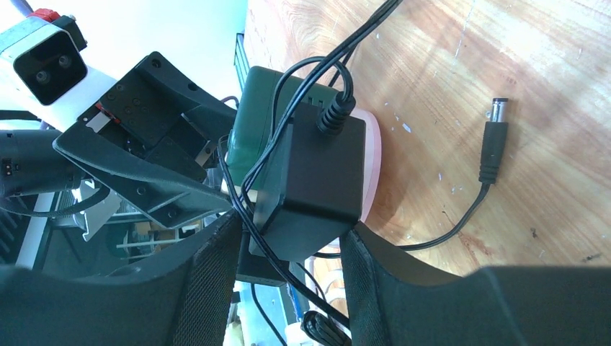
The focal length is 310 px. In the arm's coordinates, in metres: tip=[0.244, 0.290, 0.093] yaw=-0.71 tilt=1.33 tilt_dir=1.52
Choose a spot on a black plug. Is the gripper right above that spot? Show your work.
Black plug: at (495, 131)
Going straight down, the gripper lands at: (418, 205)
Offset right in the picture ≈ 0.052 m
Offset up in the picture ≈ 0.036 m
Picture right, in the arm's axes = (cos(yaw), sin(yaw)) = (cos(-0.71), sin(-0.71)) = (0.758, -0.652)
Picture up, in the arm's axes = (-sin(yaw), cos(yaw)) = (0.652, 0.758)
Move = offset right × picture right + offset up × picture up = 0.052 × (0.758, -0.652) + 0.036 × (0.652, 0.758) = (0.063, -0.007) m
Goal = tip + move = (0.244, 0.290) + (0.063, -0.007) = (0.307, 0.283) m
Distance to move = √(0.063² + (-0.007)²) = 0.063 m
Lined up (within 0.02 m)? 0.063 ≥ 0.02, so no
